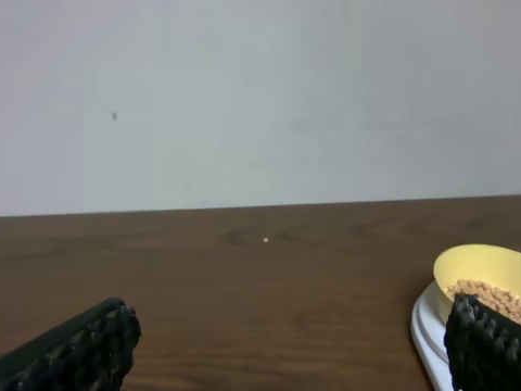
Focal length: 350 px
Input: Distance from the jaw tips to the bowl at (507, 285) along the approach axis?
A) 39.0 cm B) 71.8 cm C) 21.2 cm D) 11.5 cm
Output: C
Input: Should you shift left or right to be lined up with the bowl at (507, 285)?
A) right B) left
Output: A
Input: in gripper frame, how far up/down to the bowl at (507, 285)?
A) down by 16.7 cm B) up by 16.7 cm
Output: A
